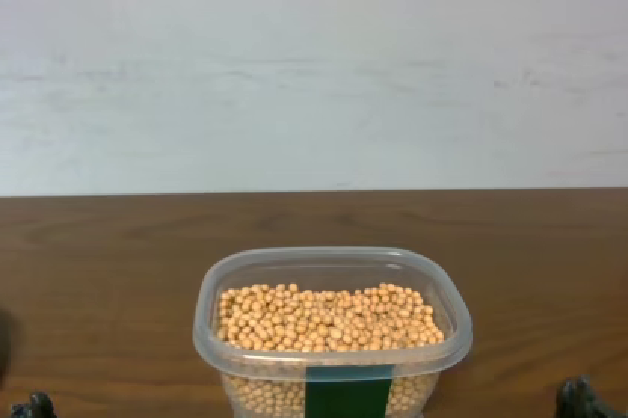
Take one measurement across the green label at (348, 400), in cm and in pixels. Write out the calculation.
Actual size ≈ 4.4 cm
Edges: (307, 398), (387, 402)
Size in pixels = sqrt((387 - 307)^2 + (402 - 398)^2) = 80 px
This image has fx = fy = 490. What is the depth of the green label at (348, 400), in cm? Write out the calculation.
Distance from the camera = focal length * actual size / size in pixels = 490 * 4.4 / 80 = 26.9 cm
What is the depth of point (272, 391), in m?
0.27
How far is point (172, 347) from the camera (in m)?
0.37
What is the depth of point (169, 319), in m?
0.40
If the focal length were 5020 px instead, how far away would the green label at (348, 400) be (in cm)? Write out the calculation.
Distance from the camera = focal length * actual size / size in pixels = 5020 * 4.4 / 80 = 276.1 cm
